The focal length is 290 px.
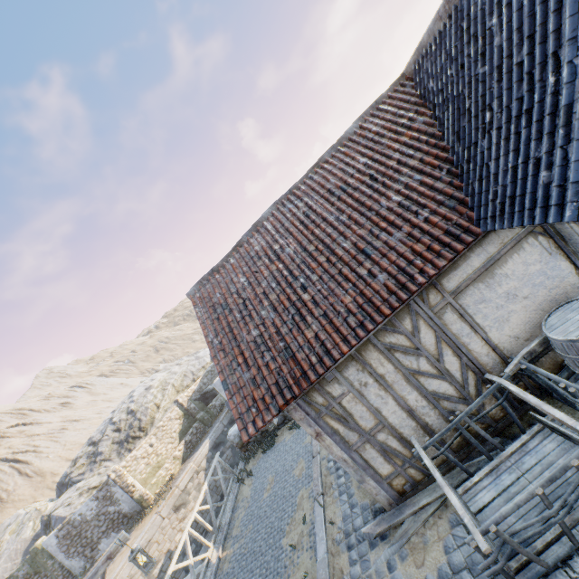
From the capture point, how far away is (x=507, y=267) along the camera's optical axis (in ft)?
15.5

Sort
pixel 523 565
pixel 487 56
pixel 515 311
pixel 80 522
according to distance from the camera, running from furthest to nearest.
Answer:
pixel 80 522 → pixel 515 311 → pixel 487 56 → pixel 523 565

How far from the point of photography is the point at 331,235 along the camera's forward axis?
239 inches

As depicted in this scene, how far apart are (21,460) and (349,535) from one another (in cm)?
6013

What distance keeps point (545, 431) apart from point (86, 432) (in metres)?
66.0

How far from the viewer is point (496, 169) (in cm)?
408

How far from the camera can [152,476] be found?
18781 mm

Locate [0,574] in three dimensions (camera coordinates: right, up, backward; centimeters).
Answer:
(-1931, -1907, -1934)

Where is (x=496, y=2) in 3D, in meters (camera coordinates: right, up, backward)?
(2.72, 3.78, -3.81)

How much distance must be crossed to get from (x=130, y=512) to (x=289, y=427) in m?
13.9

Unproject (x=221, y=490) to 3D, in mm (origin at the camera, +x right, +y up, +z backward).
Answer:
(-4199, -12374, -17797)

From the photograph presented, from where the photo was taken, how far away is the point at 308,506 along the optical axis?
7.27 metres

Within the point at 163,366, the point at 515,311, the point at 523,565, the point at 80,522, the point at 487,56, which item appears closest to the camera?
the point at 523,565

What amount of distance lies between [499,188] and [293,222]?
4.02 metres

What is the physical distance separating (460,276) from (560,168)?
2.01 metres

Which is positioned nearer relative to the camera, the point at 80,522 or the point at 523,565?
the point at 523,565

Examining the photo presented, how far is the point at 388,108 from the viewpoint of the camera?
6.84 m

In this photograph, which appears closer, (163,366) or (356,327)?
(356,327)

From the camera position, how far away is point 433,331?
492 centimetres

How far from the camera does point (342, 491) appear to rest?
6.80 metres

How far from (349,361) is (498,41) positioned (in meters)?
5.03

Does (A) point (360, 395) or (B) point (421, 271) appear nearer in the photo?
(B) point (421, 271)

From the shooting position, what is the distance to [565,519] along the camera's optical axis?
3.50 meters
